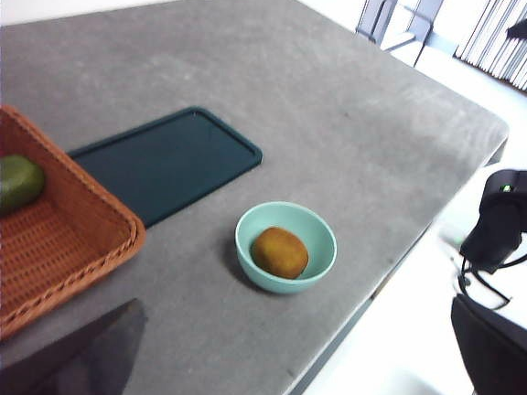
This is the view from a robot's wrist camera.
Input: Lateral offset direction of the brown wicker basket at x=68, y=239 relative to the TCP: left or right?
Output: Should be left.
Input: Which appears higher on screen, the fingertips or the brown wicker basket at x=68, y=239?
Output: The brown wicker basket at x=68, y=239 is higher in the picture.
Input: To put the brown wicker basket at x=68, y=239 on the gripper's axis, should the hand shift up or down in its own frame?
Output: Shift down.
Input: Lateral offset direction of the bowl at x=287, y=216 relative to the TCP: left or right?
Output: Should be left.
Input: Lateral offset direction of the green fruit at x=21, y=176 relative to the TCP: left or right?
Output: Should be left.
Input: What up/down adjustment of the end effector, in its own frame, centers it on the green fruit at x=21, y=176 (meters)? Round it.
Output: You'd move 0.05 meters down.
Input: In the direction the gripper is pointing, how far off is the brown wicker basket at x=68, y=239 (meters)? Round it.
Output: 0.32 meters or so.
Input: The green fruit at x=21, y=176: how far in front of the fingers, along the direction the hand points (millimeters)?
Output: Still 327 millimeters.
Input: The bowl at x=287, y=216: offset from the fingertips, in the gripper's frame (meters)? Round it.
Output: Shift 0.02 meters left, 0.12 meters down and 0.39 meters forward.
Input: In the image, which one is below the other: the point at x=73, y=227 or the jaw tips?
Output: In the image, the jaw tips are below the point at x=73, y=227.
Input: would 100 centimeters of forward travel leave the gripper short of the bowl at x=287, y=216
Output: no
